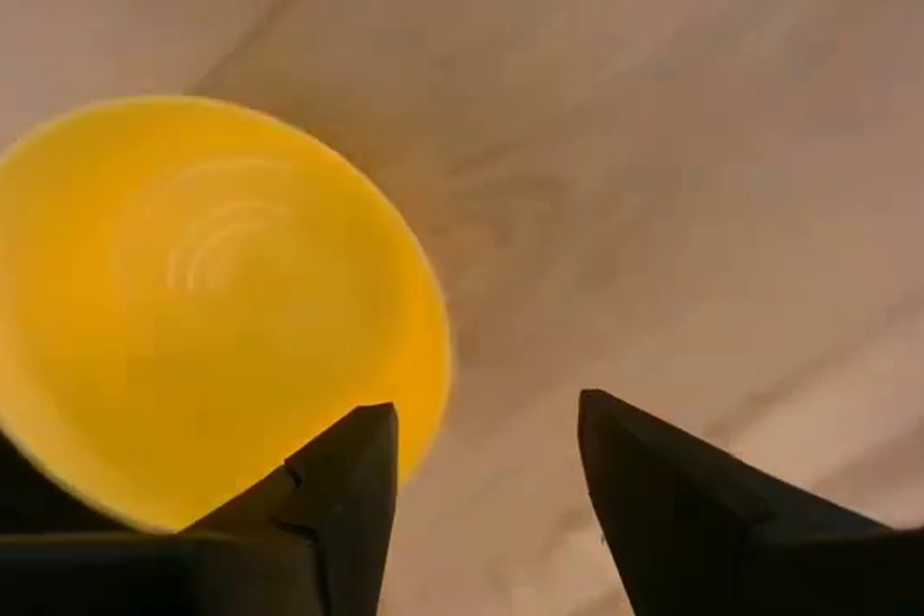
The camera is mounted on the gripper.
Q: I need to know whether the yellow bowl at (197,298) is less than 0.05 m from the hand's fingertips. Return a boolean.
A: false
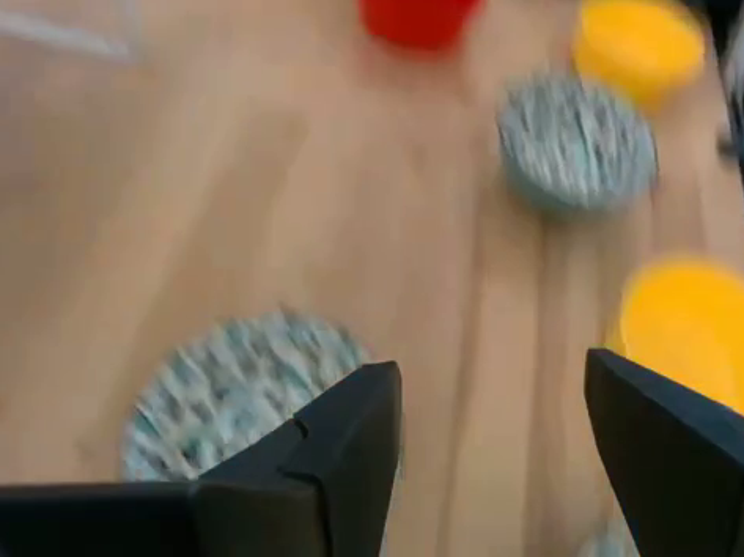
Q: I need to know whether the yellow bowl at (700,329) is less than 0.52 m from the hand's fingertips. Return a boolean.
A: true
